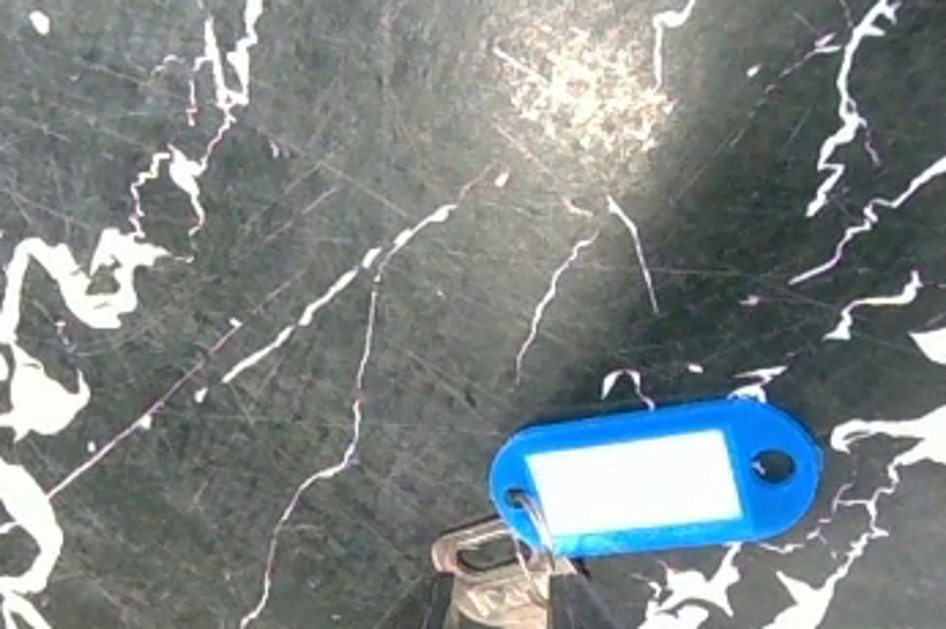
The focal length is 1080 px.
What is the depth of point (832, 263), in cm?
13.4
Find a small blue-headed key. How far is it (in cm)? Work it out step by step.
Location: (717, 471)
Edge pixels: (494, 497), (820, 461)
Size in pixels = sqrt((820 - 494)**2 + (497 - 461)**2) = 328 px
Actual size ~ 4.9 cm
Distance from the camera = focal length * actual size / size in pixels = 1080 * 4.9 / 328 = 16.1 cm
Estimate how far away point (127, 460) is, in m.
0.194
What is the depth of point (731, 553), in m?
0.163
